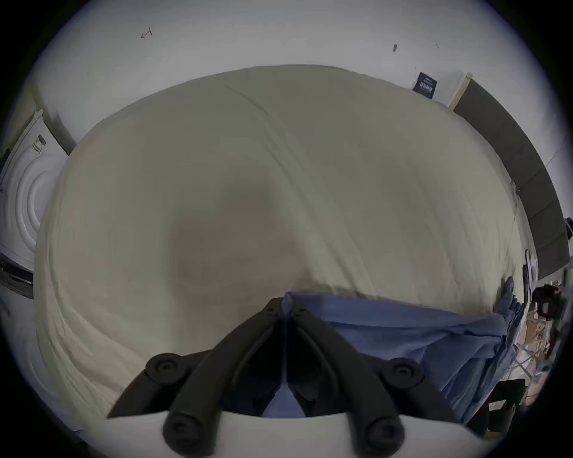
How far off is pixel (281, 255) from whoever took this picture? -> About 139 millimeters.
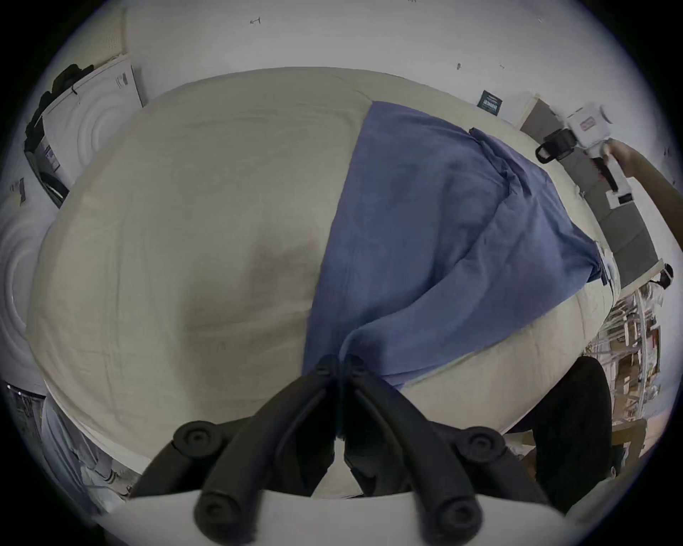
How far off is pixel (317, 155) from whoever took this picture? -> About 204 millimeters.
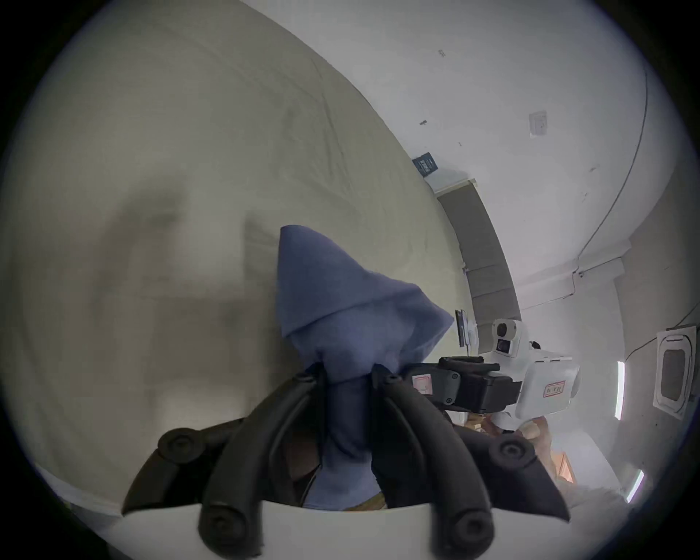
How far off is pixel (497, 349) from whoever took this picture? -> About 195 millimeters.
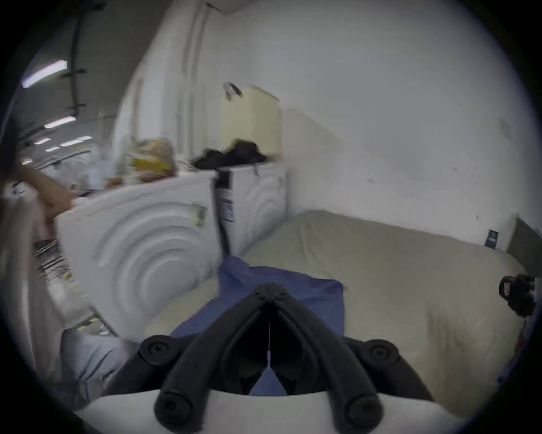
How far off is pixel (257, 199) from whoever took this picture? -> About 809 millimeters.
